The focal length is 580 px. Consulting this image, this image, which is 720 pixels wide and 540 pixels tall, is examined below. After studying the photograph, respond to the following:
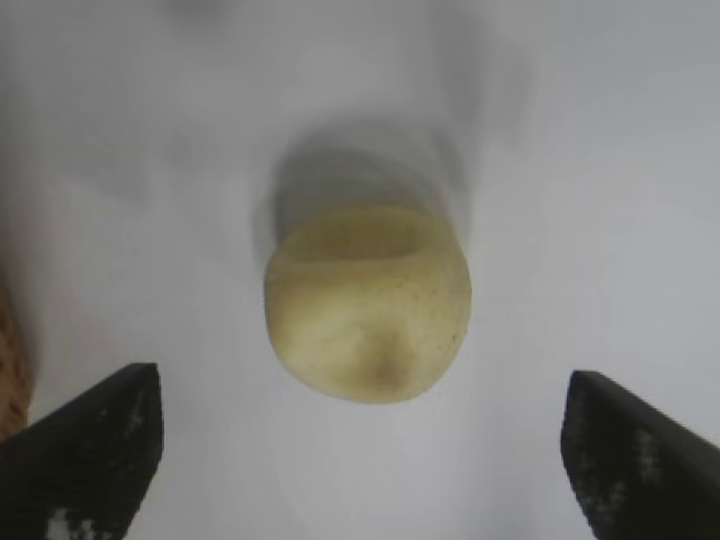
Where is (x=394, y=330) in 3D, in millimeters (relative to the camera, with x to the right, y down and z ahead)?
(8, 19, 148)

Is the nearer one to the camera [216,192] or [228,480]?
[216,192]

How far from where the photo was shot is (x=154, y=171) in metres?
0.179

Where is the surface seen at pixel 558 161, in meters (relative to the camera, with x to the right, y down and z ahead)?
(0.055, -0.027, 0.163)

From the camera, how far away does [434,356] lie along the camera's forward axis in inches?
6.04

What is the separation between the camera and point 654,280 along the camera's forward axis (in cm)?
17.4

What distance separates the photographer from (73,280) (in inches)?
7.83

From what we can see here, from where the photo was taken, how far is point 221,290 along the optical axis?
7.62 inches

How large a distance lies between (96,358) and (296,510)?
9.8 cm

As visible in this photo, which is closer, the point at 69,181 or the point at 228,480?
the point at 69,181

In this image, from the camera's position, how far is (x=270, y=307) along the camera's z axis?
15.8cm

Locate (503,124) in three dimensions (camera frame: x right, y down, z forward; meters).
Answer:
(0.039, -0.037, 0.161)

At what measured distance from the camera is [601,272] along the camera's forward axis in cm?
17.5

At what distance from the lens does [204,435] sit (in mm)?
222

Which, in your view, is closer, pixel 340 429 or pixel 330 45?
pixel 330 45

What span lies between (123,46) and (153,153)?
3.1cm

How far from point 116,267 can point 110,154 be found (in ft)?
0.127

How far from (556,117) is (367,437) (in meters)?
0.128

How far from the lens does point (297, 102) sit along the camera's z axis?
0.543 feet

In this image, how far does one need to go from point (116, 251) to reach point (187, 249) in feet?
0.081

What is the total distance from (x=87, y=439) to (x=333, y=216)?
0.097 m
